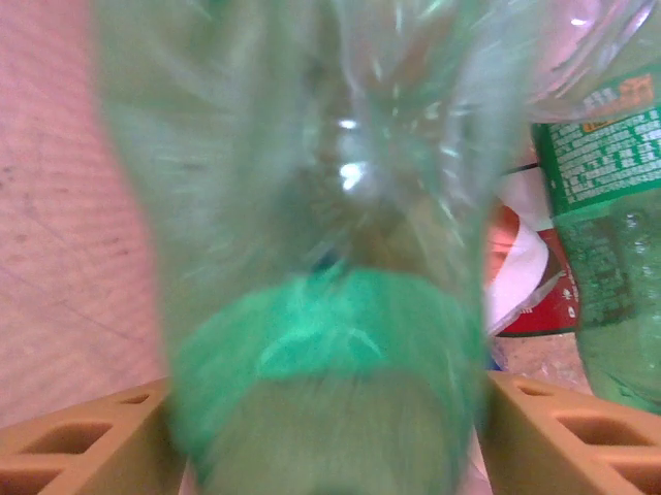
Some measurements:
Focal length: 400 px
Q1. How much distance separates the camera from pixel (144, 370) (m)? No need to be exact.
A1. 0.23

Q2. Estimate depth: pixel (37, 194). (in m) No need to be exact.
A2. 0.22

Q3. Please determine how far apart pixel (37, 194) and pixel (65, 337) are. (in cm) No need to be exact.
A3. 8

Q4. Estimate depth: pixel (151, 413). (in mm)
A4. 74

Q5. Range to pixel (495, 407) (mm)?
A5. 82

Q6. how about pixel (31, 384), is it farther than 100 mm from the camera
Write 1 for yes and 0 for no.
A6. 1

